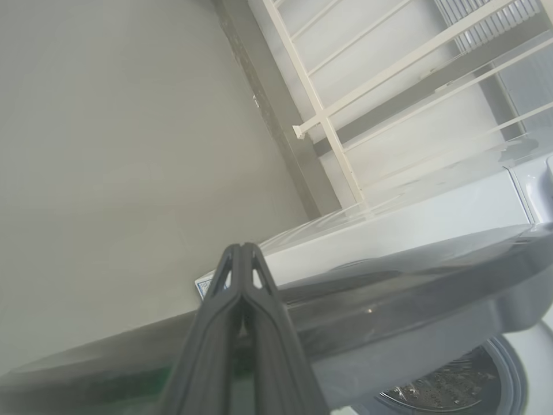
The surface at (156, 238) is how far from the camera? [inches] About 25.8 in.
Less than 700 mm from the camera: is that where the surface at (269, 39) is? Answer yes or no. no
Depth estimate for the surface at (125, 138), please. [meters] Approximately 0.673 m.
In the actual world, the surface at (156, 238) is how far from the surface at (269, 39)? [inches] The distance is about 35.3 in.
